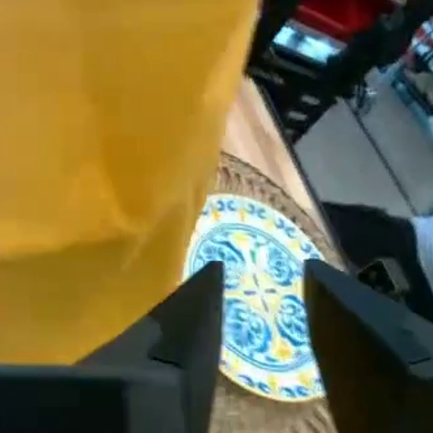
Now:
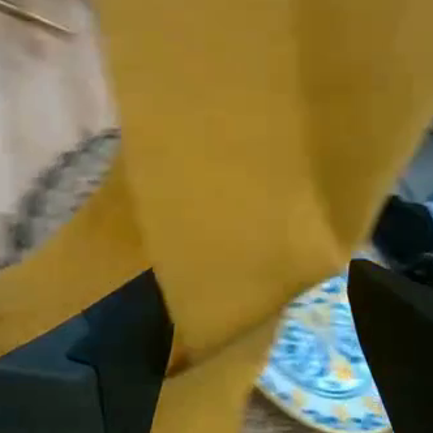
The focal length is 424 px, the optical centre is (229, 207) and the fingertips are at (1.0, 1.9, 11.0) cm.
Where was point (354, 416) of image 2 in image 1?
[285, 386]
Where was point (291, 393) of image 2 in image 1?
[230, 360]
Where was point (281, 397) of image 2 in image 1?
[221, 362]
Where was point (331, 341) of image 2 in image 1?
[276, 325]
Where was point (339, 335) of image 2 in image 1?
[284, 321]
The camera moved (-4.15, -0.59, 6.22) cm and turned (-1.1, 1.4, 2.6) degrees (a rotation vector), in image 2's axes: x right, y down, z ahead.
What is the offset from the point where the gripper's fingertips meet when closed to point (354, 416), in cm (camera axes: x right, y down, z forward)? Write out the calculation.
Match in image 1: (285, 386)
Lens distortion: small
Corrected for the turn = (285, 386) rotated by (1.1, -1.4, -2.6) degrees = (282, 373)
Disparity in x = 282 - 354 = -72 px
Pixels from centre = 282 - 229 = 53 px
Depth = (focal length * move right - pixels from centre * move ahead) / disparity = (424 * (-4.15) - 53 * 6.22) / (-72) = (-1759.6 - 329.66) / (-72) = -2089.26 / (-72) = 29.0 cm
Right of the camera = (x - centre x) * depth / focal length = (354 - 229) * 29.0 / 424 = 8.5 cm
Down from the camera = (y - centre y) * depth / focal length = (416 - 207) * 29.0 / 424 = 14.3 cm
Offset = (right, down, depth) - fingertips = (8.5, 14.3, 29.0) - (1.0, 1.9, 11.0) = (7.5, 12.4, 18.0) cm
Between the fingers? no
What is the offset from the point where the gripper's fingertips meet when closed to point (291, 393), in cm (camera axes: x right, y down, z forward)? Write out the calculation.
Match in image 1: (230, 360)
Lens distortion: small
Corrected for the turn = (230, 360) rotated by (1.1, -1.4, -2.6) degrees = (226, 351)
Disparity in x = 226 - 291 = -65 px
Pixels from centre = 226 - 229 = -3 px
Depth = (focal length * move right - pixels from centre * move ahead) / disparity = (424 * (-4.15) - (-3) * 6.22) / (-65) = (-1759.6 - (-18.66)) / (-65) = -1740.94 / (-65) = 26.8 cm
Right of the camera = (x - centre x) * depth / focal length = (291 - 229) * 26.8 / 424 = 3.9 cm
Down from the camera = (y - centre y) * depth / focal length = (393 - 207) * 26.8 / 424 = 11.8 cm
Offset = (right, down, depth) - fingertips = (3.9, 11.8, 26.8) - (1.0, 1.9, 11.0) = (2.9, 9.9, 15.8) cm
Between the fingers? no
